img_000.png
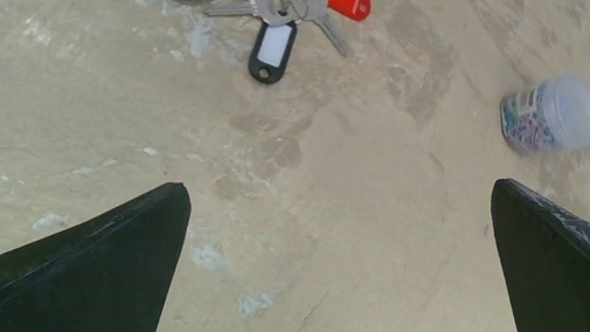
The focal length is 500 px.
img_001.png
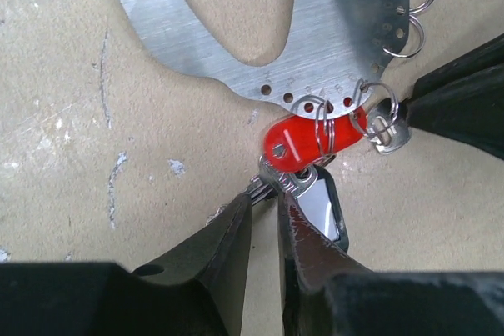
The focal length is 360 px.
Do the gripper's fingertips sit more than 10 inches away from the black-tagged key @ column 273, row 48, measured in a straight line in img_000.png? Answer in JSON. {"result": false}
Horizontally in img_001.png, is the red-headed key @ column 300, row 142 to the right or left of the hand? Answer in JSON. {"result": "right"}
